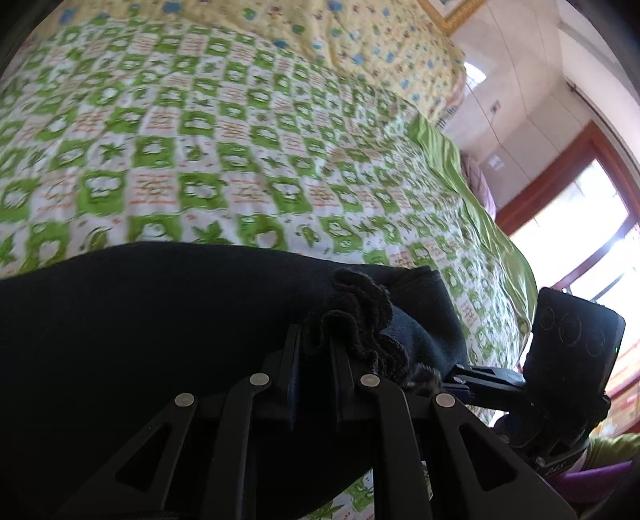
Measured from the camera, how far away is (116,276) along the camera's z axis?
0.094 m

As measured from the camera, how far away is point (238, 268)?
0.125m

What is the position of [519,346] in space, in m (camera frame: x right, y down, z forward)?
(0.396, 0.148, 0.342)

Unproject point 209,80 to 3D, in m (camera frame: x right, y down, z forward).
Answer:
(-0.140, -0.250, 0.233)

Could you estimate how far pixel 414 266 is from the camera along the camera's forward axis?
0.850 feet

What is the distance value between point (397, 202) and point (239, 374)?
0.299 meters

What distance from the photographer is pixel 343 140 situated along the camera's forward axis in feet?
1.129

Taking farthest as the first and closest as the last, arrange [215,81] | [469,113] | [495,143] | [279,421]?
[495,143]
[469,113]
[215,81]
[279,421]

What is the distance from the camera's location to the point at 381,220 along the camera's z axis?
0.908 feet

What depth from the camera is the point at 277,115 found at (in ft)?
0.897

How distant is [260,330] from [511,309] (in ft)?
1.638

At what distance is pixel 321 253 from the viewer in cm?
19.2

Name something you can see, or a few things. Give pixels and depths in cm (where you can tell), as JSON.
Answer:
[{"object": "window", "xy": [580, 240]}, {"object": "green-and-white patterned bed quilt", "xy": [240, 160], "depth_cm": 20.4}]

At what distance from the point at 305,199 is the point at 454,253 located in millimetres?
247

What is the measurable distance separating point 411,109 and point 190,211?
27.19 inches

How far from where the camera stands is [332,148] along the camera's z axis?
1.005 feet

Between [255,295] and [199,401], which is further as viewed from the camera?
[255,295]

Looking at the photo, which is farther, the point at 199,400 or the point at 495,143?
the point at 495,143
